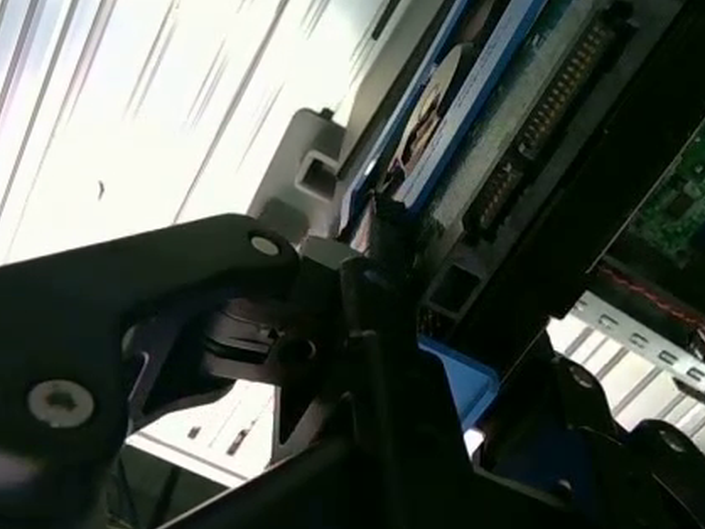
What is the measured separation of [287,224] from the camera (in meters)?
0.51

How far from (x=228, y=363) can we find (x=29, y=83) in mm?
452

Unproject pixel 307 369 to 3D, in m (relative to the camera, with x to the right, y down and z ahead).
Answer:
(-0.008, 0.019, 0.119)

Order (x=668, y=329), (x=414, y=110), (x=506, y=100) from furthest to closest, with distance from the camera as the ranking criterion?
(x=668, y=329) → (x=414, y=110) → (x=506, y=100)

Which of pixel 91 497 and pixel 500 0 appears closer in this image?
pixel 91 497

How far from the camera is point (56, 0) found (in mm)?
464

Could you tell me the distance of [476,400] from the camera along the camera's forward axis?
0.13 m

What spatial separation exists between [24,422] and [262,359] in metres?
0.05

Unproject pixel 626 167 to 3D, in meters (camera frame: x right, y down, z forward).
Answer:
(0.047, -0.017, 0.114)

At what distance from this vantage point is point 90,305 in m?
0.09

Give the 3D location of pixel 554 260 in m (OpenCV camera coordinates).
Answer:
(0.037, -0.001, 0.122)

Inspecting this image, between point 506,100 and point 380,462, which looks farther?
point 506,100

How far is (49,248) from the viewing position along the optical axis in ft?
1.81

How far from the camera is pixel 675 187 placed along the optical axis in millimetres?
474

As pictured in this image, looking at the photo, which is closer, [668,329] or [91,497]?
[91,497]

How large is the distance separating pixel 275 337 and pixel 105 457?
0.05 meters

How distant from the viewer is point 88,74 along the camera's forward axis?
0.48m

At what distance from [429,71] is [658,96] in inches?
4.59

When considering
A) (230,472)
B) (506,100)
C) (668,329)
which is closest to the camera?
(506,100)

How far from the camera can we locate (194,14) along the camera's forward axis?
1.516ft

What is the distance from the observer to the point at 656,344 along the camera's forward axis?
354mm

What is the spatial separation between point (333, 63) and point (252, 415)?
1.066ft

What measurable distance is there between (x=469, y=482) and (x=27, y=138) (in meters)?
0.51
